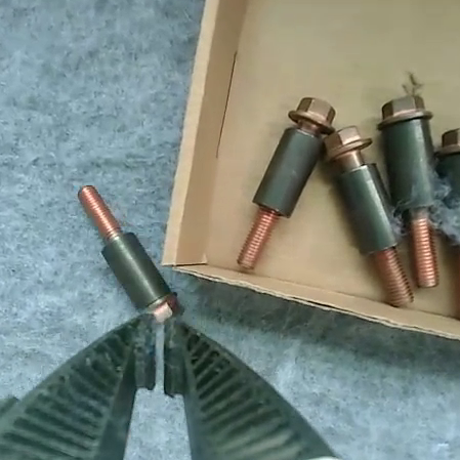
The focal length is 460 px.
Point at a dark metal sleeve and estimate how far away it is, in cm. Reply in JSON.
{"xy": [295, 158], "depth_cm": 18.9}
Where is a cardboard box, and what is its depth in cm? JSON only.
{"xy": [269, 52], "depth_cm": 20.9}
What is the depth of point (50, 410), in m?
0.088
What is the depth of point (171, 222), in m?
0.179
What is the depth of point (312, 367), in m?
0.201
